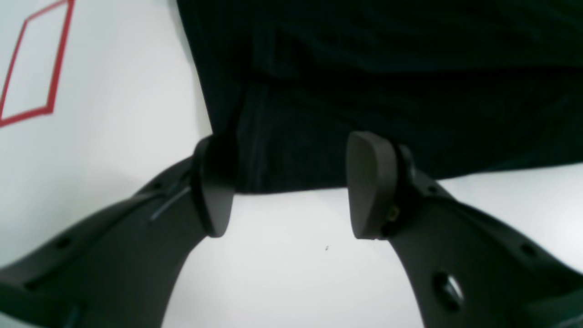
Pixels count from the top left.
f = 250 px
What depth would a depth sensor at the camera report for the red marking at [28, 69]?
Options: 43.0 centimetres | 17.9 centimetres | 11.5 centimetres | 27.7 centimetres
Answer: 27.7 centimetres
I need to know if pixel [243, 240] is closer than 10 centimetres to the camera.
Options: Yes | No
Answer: No
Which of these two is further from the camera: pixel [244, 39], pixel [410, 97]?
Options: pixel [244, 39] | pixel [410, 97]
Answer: pixel [244, 39]
